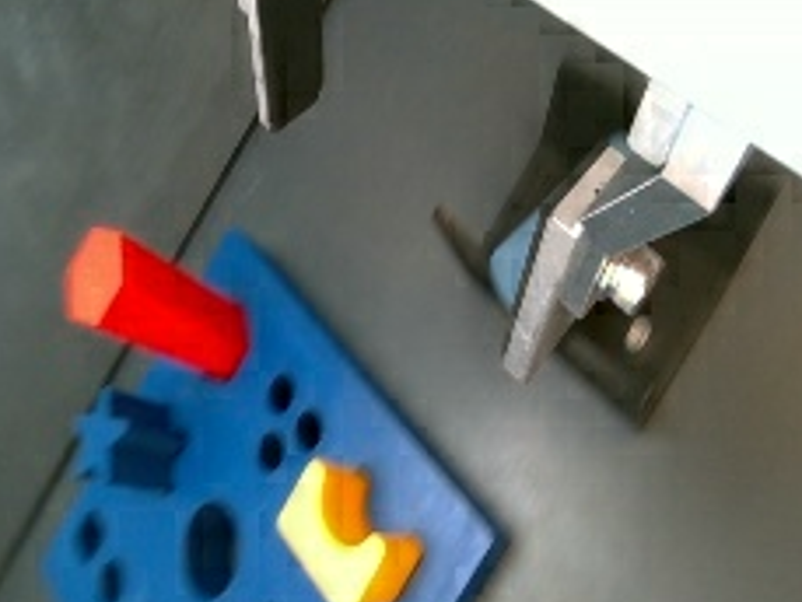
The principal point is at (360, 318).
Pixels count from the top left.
With the camera at the origin and axes x right, y down, z forward, what are the coordinates of the red peg in millimeters?
Answer:
-115, -11, 262
